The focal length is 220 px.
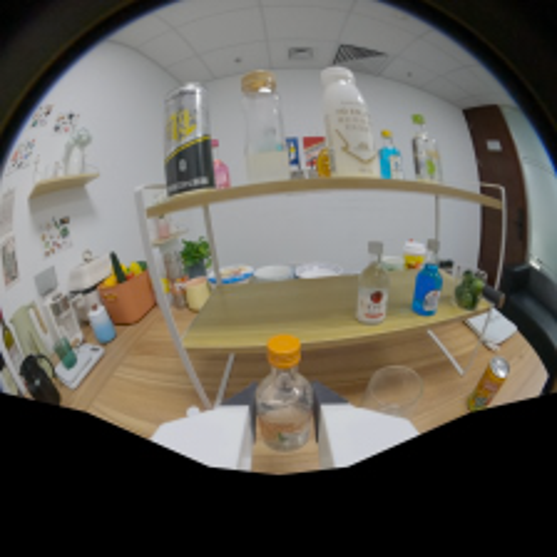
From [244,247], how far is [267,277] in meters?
1.465

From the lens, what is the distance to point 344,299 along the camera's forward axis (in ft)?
1.046

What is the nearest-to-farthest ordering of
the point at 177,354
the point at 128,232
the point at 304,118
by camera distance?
the point at 177,354 < the point at 128,232 < the point at 304,118

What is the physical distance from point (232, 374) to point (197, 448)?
0.379 m

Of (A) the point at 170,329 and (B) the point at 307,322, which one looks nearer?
(A) the point at 170,329

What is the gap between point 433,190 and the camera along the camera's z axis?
0.166 m

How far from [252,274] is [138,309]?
0.411 m

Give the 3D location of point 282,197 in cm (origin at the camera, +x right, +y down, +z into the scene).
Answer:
(3.3, -75.5, 189.3)

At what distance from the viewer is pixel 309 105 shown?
1554 mm

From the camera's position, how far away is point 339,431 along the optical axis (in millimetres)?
66

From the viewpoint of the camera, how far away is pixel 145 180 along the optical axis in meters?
1.157

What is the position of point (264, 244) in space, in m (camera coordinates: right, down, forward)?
(-0.132, -0.335, 2.054)

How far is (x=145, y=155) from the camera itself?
110.4 centimetres

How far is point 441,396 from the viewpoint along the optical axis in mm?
253

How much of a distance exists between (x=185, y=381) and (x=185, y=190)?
36.8cm

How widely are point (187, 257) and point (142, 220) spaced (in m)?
1.286

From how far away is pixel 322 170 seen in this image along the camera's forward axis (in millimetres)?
288

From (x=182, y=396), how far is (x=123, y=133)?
144.0 cm

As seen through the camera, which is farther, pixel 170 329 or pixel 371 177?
pixel 170 329

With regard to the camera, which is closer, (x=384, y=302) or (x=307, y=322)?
(x=384, y=302)

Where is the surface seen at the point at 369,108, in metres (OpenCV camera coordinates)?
(0.920, -1.749, 1.512)

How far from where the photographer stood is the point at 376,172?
0.603ft

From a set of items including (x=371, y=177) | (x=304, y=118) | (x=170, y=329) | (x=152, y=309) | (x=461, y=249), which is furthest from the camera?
(x=461, y=249)
